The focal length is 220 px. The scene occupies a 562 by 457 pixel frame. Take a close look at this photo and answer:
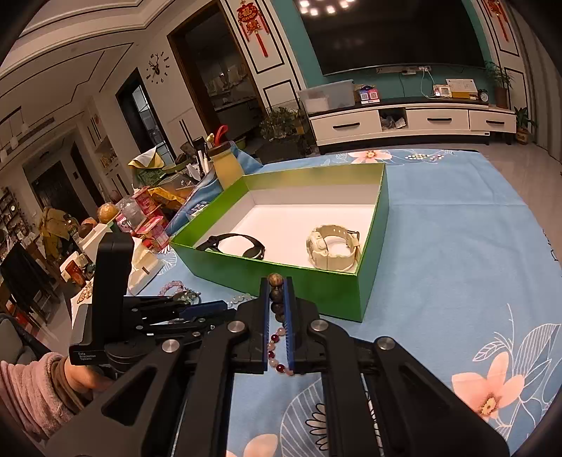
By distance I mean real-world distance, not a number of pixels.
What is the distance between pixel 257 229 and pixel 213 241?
0.134 metres

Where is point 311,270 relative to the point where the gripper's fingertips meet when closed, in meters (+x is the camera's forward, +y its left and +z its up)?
(0.037, -0.025, 0.004)

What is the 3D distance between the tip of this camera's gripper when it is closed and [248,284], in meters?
0.122

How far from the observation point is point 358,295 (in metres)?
0.158

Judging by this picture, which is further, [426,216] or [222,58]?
[222,58]

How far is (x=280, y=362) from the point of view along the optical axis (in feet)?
0.584

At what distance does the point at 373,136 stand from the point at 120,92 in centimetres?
408.8

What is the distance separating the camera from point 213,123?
256.0 cm

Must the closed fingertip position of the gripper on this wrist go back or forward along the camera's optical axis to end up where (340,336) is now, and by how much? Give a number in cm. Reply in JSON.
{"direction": "back", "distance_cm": 6.0}

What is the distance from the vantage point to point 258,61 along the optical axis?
171.5 cm

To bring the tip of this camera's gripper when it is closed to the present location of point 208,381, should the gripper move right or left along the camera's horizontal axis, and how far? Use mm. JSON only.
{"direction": "left", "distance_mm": 21}

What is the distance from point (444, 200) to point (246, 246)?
0.335m

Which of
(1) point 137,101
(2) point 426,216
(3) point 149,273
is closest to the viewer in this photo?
(2) point 426,216

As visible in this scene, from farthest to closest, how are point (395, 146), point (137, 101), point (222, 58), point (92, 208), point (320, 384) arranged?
point (92, 208)
point (222, 58)
point (137, 101)
point (395, 146)
point (320, 384)

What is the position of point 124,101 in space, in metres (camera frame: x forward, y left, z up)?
(2.690, 2.814, 2.327)

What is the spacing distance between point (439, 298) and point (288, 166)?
0.505 metres

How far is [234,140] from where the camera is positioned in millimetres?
3191

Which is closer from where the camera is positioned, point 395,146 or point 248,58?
point 395,146

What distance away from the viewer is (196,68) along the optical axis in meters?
2.168

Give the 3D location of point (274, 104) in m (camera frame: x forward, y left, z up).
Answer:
(1.996, 0.034, 1.291)

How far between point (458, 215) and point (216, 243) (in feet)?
1.120

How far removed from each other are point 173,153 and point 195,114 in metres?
0.857

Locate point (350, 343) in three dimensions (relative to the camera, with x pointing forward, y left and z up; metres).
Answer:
(0.065, -0.025, -0.040)

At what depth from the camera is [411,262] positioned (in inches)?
8.46

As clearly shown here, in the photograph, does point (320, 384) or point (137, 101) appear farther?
point (137, 101)

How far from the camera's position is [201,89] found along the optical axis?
7.518 ft

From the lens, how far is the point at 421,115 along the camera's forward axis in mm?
1280
